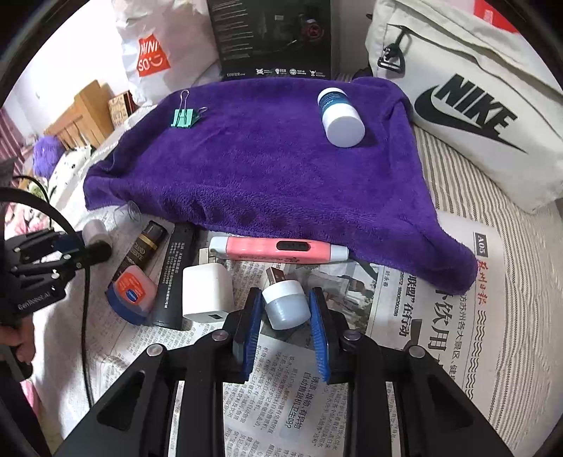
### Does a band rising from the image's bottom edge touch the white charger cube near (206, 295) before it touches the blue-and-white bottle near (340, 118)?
yes

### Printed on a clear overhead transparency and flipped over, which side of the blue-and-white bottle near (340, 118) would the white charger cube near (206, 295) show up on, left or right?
right

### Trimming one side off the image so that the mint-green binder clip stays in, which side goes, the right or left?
right

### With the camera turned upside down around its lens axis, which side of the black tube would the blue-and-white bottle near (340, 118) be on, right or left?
left

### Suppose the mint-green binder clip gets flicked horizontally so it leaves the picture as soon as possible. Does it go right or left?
left

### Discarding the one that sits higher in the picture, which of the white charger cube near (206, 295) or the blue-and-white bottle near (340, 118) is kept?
the white charger cube

